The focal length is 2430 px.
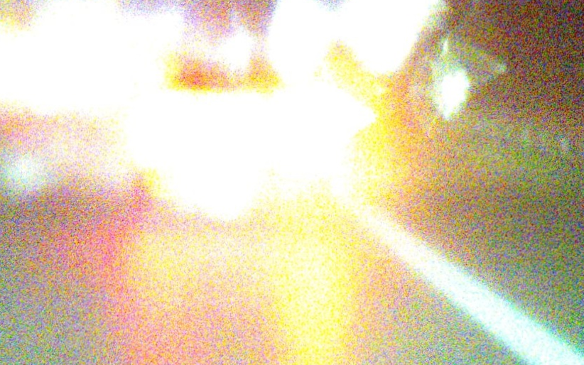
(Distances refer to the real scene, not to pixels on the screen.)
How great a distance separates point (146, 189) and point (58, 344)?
7056 mm

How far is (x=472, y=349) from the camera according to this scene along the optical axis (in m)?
12.7

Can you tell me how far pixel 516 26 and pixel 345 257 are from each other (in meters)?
46.7

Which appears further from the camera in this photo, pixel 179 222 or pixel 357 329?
pixel 179 222

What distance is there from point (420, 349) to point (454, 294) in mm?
3589

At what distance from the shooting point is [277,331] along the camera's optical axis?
43.8 ft

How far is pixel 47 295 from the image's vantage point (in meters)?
15.8

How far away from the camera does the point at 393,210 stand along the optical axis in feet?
65.7

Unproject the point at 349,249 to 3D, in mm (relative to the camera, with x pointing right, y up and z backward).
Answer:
(464, -543, -19924)

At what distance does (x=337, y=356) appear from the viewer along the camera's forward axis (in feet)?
41.1

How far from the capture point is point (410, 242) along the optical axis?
19951mm

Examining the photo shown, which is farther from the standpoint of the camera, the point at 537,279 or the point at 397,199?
the point at 397,199

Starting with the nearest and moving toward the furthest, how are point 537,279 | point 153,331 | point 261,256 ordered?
point 153,331, point 537,279, point 261,256

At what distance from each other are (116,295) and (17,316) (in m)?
1.09

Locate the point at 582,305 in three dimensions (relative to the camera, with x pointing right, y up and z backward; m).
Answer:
(1.79, -0.75, -15.11)

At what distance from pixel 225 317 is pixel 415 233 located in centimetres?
671

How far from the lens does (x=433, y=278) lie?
1751 centimetres

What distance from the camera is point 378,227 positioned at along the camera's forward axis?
65.8 feet

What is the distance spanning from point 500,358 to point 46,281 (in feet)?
13.2

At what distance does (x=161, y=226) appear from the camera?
19.9 meters

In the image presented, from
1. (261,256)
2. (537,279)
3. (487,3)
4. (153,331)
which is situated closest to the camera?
(153,331)

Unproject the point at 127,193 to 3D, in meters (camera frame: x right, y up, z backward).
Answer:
(-1.34, -0.09, -19.89)

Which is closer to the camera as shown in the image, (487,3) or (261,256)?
(261,256)
